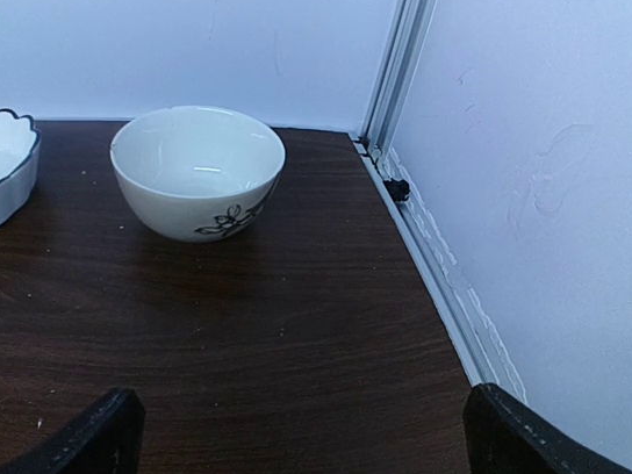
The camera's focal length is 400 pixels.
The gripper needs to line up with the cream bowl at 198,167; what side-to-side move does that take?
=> 3.2 inches left
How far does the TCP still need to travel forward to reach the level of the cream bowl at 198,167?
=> 8.9 inches
